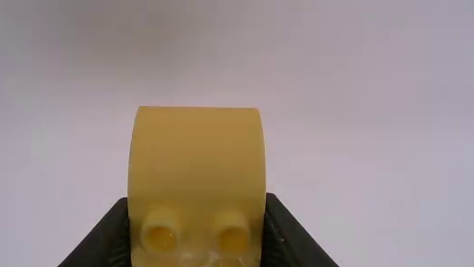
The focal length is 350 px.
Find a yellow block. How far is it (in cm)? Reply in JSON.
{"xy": [196, 178], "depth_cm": 8.3}
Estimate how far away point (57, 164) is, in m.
0.164
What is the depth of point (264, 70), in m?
0.172
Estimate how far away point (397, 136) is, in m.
0.217
